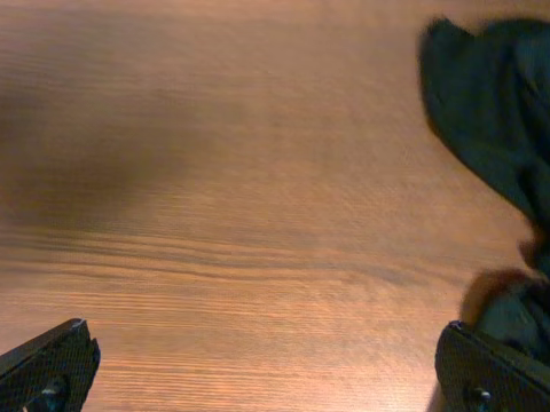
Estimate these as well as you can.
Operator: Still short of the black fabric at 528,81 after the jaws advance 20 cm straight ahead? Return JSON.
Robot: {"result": true}
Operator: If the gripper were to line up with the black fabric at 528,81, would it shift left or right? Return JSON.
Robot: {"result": "right"}
